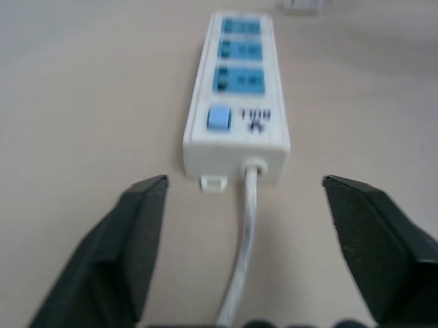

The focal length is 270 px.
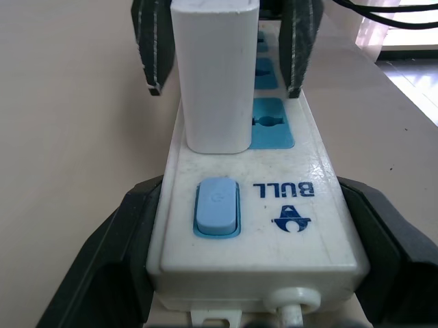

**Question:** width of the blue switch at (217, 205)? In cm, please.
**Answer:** 1.2 cm

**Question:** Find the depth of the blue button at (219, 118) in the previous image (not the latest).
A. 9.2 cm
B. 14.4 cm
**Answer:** B

